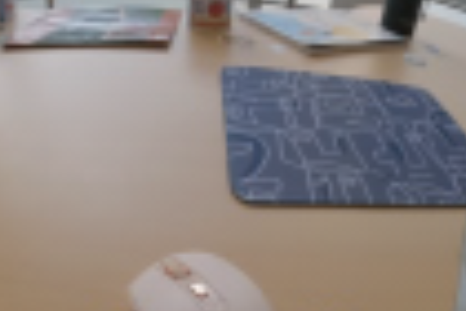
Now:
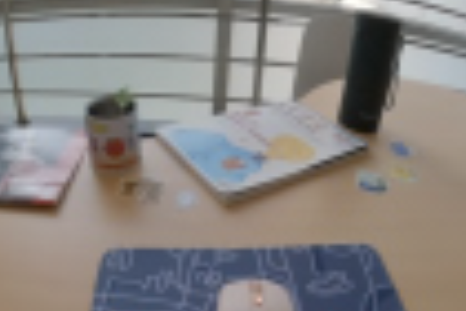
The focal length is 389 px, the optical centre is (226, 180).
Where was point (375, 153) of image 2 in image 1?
[413, 46]
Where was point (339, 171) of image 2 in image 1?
[388, 50]
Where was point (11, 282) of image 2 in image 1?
[138, 83]
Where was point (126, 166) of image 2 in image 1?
[223, 25]
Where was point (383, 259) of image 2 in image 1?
[434, 98]
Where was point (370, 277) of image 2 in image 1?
[427, 103]
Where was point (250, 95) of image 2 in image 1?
hidden
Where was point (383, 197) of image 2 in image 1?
[425, 70]
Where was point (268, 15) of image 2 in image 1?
out of view
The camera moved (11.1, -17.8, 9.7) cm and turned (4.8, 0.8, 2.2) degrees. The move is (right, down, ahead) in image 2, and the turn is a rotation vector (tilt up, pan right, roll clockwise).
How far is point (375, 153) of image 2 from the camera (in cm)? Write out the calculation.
Match in image 1: (413, 46)
Lens distortion: too large to triangulate
Estimated depth ~ 61.2 cm
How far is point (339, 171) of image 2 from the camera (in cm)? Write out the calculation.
Match in image 1: (388, 50)
Lens distortion: too large to triangulate
Estimated depth ~ 56.1 cm
